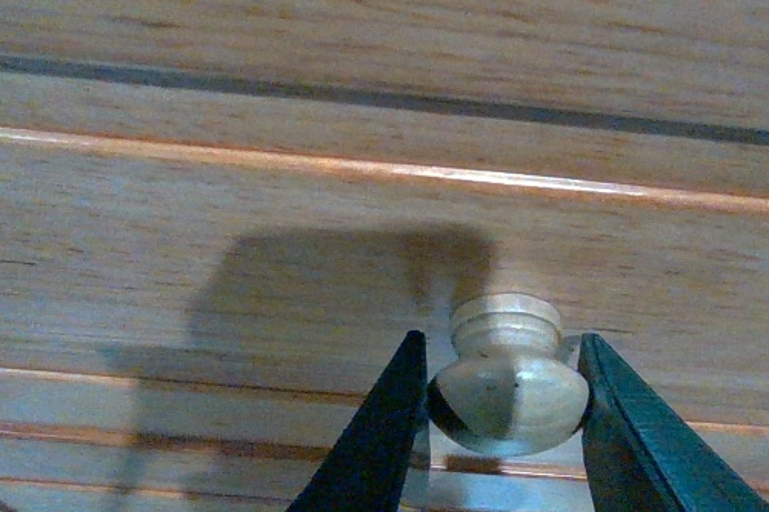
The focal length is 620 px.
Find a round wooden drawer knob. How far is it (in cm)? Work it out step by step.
Pixel: (508, 392)
Edges: (490, 456), (537, 297)
Apparent span = √((537 - 490)² + (456 - 297)²) = 166 px
True span ≈ 2.4 cm
Depth = focal length × true span / apparent span = 620 × 2.4 / 166 = 9.0 cm
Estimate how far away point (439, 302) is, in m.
0.096
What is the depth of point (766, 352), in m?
0.104
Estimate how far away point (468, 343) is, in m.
0.091
